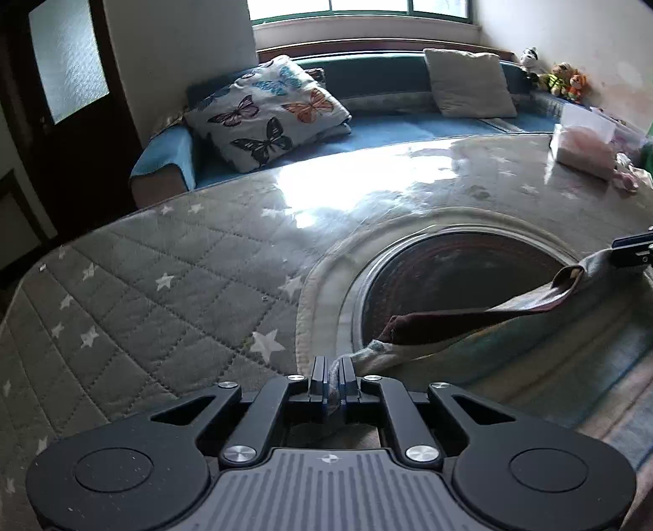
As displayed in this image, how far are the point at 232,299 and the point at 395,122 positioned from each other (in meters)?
1.559

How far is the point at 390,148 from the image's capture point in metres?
0.459

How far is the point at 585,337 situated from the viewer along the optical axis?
19.2 centimetres

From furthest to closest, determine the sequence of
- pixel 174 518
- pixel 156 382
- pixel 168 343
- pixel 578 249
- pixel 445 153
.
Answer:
pixel 445 153
pixel 578 249
pixel 168 343
pixel 156 382
pixel 174 518

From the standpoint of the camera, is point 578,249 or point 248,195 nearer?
point 578,249

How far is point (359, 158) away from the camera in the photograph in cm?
43.9

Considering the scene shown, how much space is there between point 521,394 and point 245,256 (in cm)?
26.9

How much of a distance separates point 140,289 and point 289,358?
186mm

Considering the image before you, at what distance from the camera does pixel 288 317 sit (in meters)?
0.241

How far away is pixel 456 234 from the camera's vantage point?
29.7 centimetres

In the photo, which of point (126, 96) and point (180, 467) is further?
point (126, 96)

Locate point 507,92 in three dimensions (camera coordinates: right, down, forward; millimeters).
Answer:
(1169, -1157, 1569)

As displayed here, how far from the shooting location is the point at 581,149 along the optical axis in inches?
14.92

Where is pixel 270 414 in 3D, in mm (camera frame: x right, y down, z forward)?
(-15, 39, 75)

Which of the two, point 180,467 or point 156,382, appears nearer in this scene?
point 180,467

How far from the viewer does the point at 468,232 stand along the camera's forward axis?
0.980 feet

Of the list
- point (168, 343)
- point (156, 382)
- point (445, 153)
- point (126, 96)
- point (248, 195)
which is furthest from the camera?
point (126, 96)

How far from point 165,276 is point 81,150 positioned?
2001 mm

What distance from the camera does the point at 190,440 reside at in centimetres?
5.8

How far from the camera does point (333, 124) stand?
4.368ft

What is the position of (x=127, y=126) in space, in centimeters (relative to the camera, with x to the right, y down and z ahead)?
(-116.6, -84.0, 144.1)

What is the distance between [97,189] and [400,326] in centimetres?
222.3

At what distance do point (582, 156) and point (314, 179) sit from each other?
466mm
